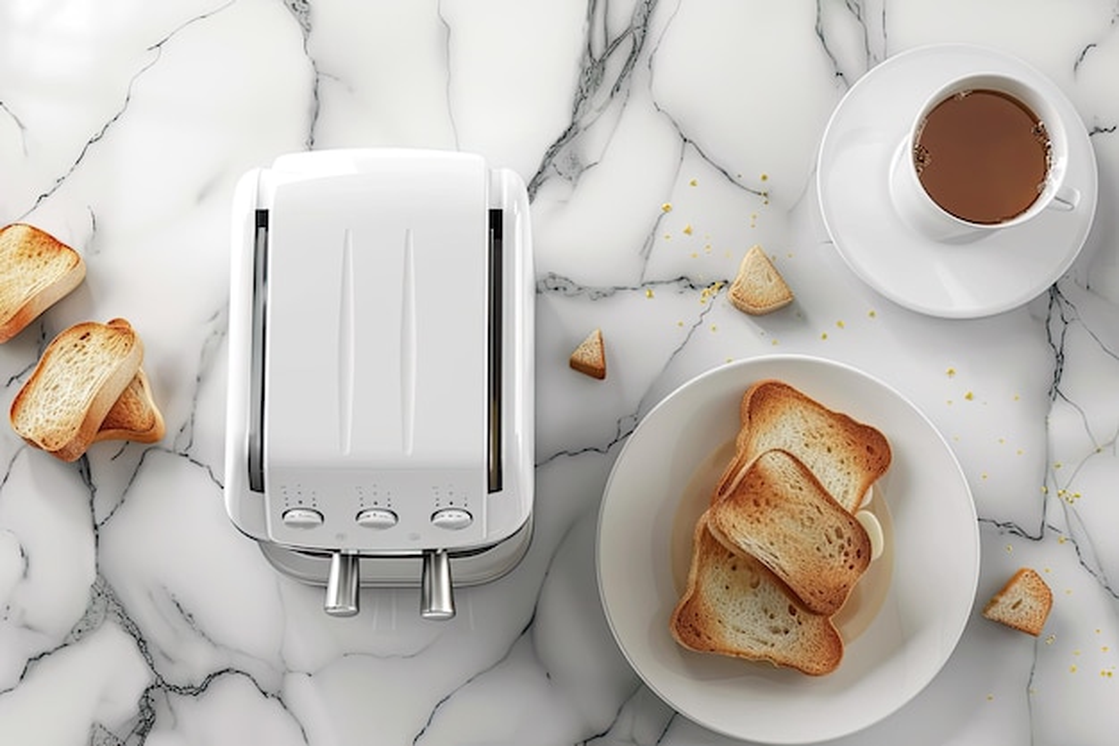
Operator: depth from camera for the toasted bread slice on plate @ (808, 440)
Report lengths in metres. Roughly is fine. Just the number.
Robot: 1.05
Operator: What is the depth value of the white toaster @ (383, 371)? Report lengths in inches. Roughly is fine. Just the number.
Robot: 35
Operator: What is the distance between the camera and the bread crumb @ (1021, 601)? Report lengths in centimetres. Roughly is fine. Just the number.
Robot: 108
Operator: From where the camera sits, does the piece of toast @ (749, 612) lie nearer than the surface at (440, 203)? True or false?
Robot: false
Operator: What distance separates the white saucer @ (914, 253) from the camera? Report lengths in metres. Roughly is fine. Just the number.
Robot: 1.07
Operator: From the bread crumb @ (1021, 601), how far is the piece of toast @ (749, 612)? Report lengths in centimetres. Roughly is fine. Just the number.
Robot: 18
